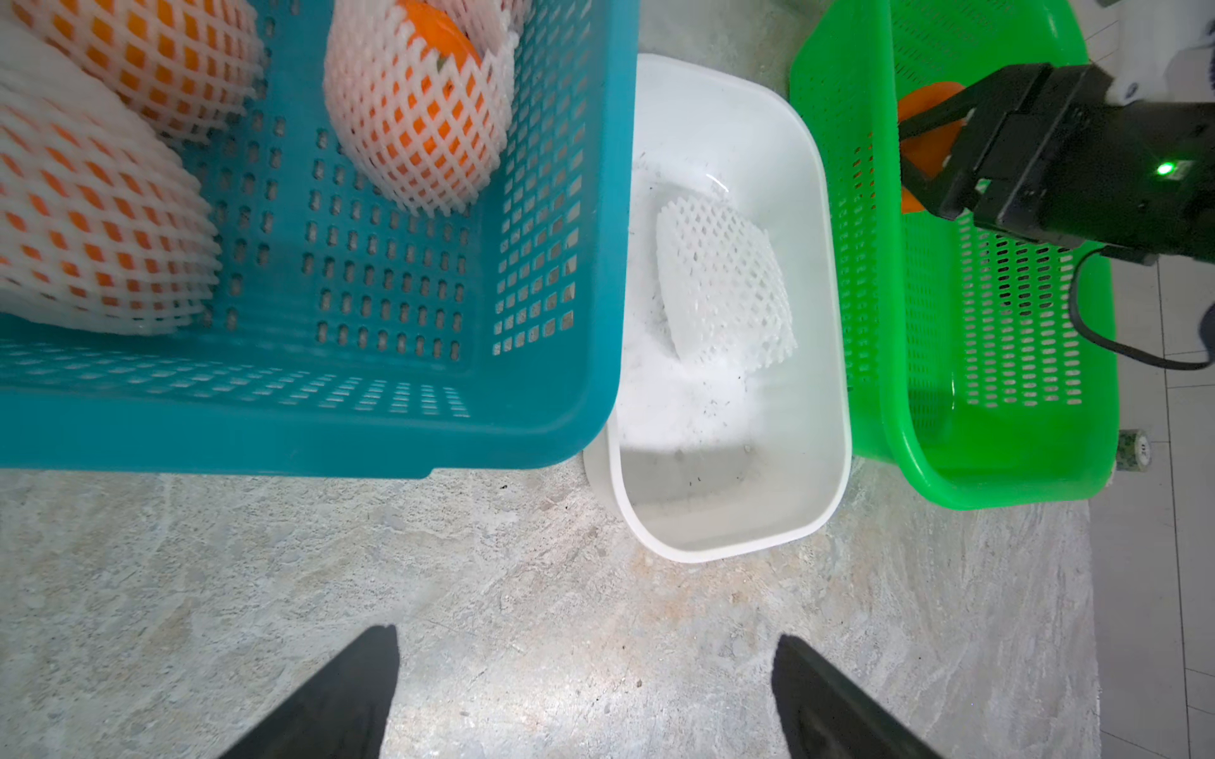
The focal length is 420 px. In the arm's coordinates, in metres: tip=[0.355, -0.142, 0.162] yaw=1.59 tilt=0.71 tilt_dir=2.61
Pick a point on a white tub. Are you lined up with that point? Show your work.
White tub: at (722, 546)
Going straight down, the gripper lands at: (480, 530)
Error right in the image ≈ 0.110 m
Error up in the image ≈ -0.006 m
Image right, in the arm's axes = (cos(yaw), sin(yaw)) = (cos(1.59), sin(1.59)) = (-0.019, 1.000)
Image up, in the arm's axes = (-sin(yaw), cos(yaw)) = (-1.000, -0.019)
Move = error right × image right + error up × image up = 0.110 × (-0.019, 1.000) + (-0.006) × (-1.000, -0.019) = (0.004, 0.110) m
Target = tip + move = (0.355, -0.142) + (0.004, 0.110) = (0.359, -0.032) m
Length of the move = √(0.004² + 0.110²) = 0.110 m
Lined up (within 0.02 m)? 0.110 ≥ 0.02, so no
